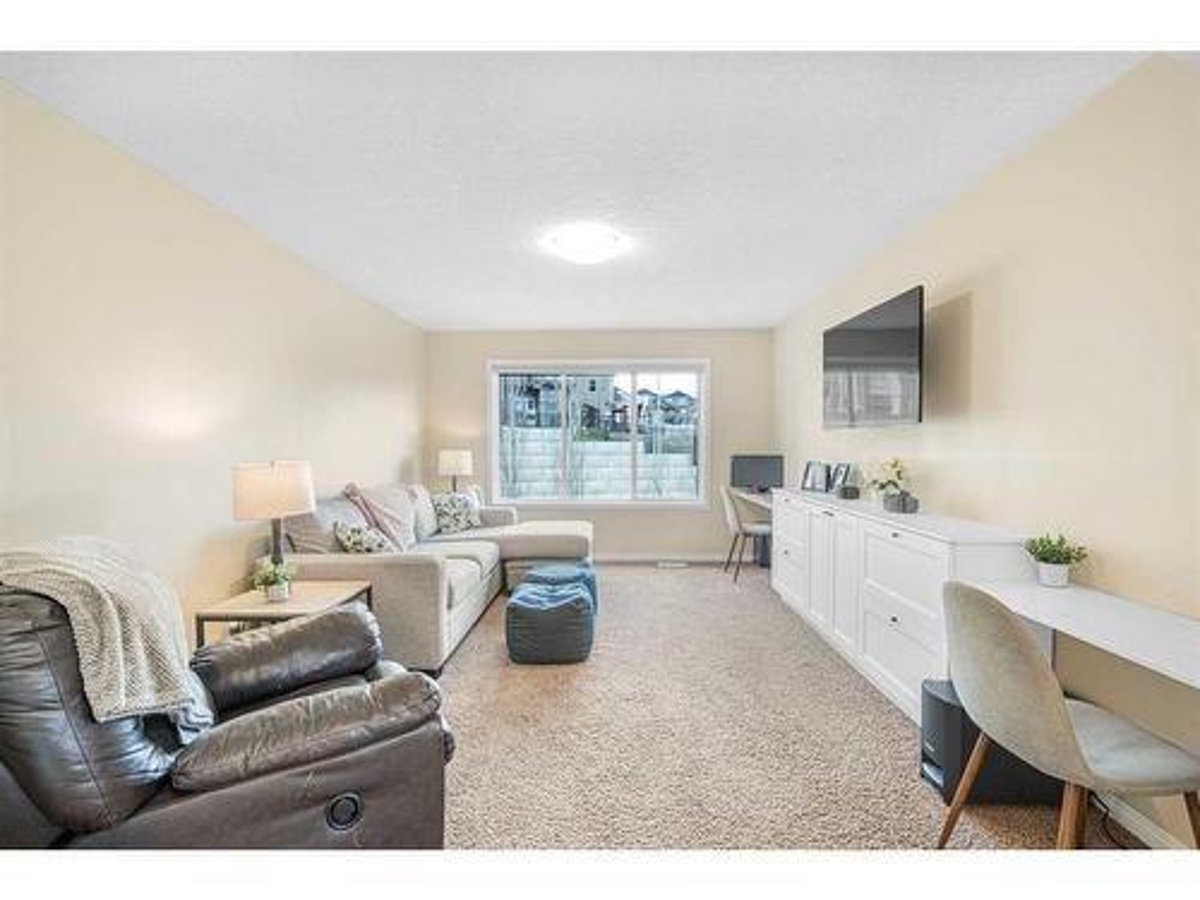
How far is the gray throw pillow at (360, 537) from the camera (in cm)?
329.9
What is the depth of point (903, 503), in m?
2.936
